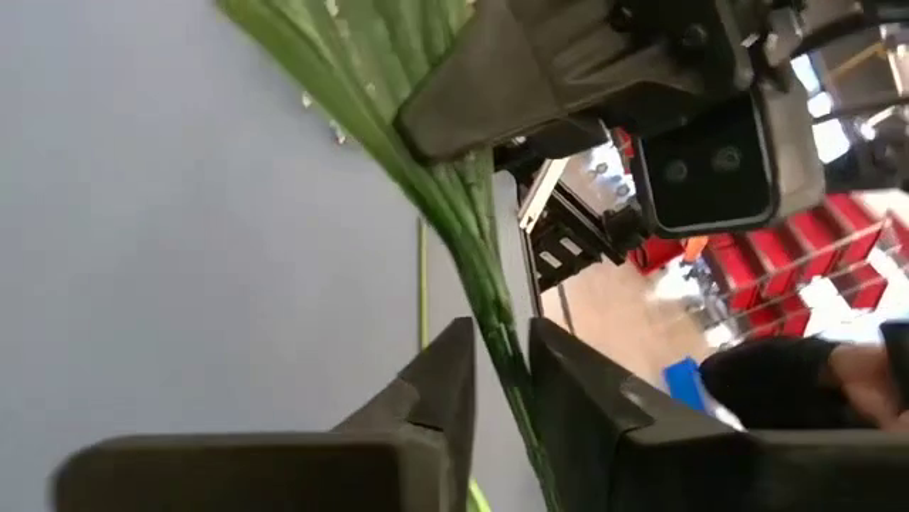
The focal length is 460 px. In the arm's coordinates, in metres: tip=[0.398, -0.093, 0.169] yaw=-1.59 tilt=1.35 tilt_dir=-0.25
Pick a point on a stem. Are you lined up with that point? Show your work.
Stem: pixel (490, 326)
Going straight down, the gripper lands: below the picture
Gap right in the picture: about -0.008 m
Gap up in the picture: about -0.003 m
Picture right, in the arm's axes = (cos(yaw), sin(yaw)) = (cos(-1.59), sin(-1.59)) = (-0.019, -1.000)
Picture up, in the arm's axes = (-sin(yaw), cos(yaw)) = (1.000, -0.019)
Move = gap right * picture right + gap up * picture up = -0.008 * (-0.019, -1.000) + (-0.003) * (1.000, -0.019) = (-0.003, 0.008) m
New position = tip + move = (0.398, -0.093) + (-0.003, 0.008) = (0.395, -0.085) m
Length of the move = sqrt((-0.003)^2 + 0.008^2) = 0.009 m
Lined up (within 0.02 m)? 0.009 < 0.02, so yes
